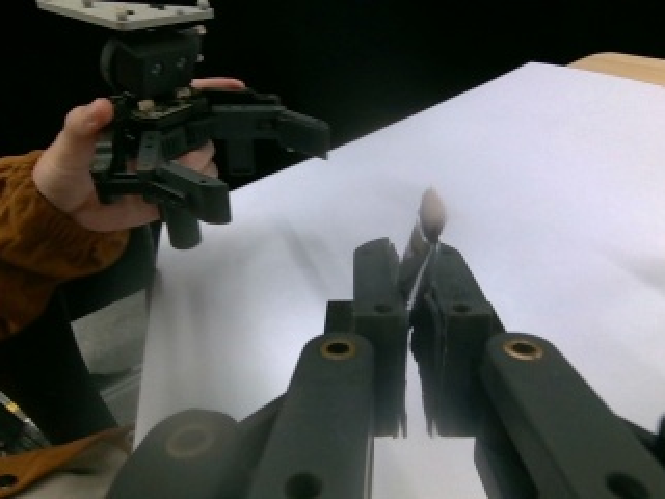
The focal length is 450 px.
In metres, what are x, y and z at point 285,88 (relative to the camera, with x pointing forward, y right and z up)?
(0.835, -0.084, 0.296)

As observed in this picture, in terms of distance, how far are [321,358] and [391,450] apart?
0.541ft

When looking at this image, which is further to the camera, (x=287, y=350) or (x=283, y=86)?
(x=283, y=86)

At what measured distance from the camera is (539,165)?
1.182 ft

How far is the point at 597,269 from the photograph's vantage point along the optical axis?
25.3 centimetres

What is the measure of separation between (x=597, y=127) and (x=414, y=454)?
1.062 ft

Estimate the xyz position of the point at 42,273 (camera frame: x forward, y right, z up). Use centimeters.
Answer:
(32.6, -20.1, -1.7)

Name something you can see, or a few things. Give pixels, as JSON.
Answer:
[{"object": "pen", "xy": [429, 217]}]

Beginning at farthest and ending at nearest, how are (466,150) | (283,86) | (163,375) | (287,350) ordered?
(283,86) > (466,150) > (163,375) > (287,350)

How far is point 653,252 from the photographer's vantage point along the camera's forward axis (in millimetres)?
248

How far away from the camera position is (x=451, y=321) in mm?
74

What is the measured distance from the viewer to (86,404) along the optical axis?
448mm

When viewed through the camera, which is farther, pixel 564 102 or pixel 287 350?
pixel 564 102

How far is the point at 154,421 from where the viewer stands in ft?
0.926

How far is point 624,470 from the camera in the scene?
4.6cm

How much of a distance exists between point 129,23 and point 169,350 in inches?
8.33

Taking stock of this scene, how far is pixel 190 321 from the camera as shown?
0.353 meters

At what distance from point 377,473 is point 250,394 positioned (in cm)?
9.7
